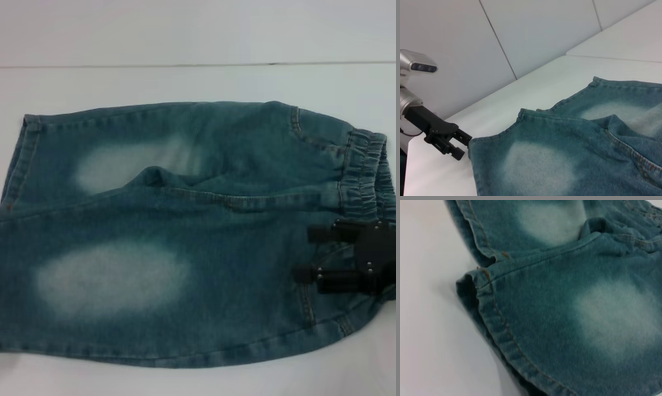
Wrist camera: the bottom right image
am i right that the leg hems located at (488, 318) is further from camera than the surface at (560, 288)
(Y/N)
N.
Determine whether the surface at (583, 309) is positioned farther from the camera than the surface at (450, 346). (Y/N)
Y.
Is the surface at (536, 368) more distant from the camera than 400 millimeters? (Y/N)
N.
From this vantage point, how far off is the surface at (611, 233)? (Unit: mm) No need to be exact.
Around 362 millimeters.
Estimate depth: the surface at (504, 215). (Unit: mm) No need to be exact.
Around 317 millimeters.
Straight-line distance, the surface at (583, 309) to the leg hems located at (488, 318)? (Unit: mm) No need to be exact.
Around 112 millimeters.
